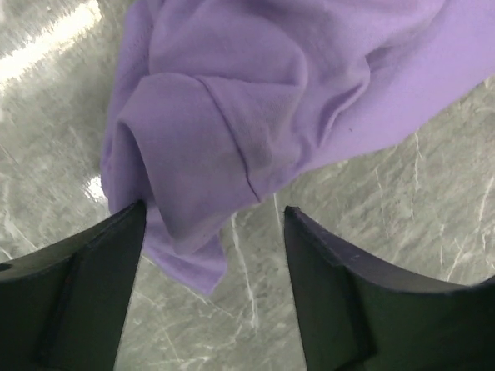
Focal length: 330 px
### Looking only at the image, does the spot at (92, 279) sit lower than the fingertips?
Yes.

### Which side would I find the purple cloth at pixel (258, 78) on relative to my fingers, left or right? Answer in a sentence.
To reach the purple cloth at pixel (258, 78), the hand has to go right.

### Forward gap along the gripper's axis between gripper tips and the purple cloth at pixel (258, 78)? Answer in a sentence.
The purple cloth at pixel (258, 78) lies ahead of the gripper tips, along the gripper axis, by 2.2 cm.

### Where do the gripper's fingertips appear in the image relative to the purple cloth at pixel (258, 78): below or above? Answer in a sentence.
The gripper's fingertips appear below the purple cloth at pixel (258, 78) in the image.

